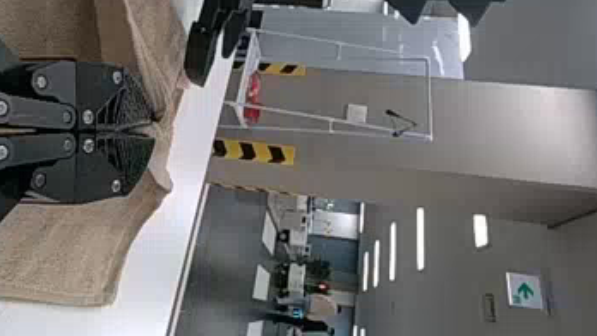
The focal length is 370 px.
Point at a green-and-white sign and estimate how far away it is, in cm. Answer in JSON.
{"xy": [524, 283], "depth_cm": 269.6}
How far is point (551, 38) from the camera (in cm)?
295.5
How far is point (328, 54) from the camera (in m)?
2.663
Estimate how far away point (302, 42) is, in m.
2.733
